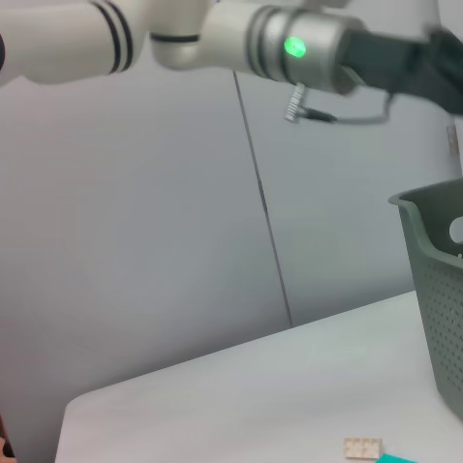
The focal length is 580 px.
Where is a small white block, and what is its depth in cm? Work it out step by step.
Location: (356, 447)
Edge pixels: (344, 448), (381, 448)
Apparent size = 381 - 344 = 37 px
Real size ≈ 3.3 cm
Depth = focal length * real size / apparent size = 580 * 3.3 / 37 = 51.7 cm
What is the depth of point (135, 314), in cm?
82.2
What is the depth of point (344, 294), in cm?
90.5
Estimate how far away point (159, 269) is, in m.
0.826
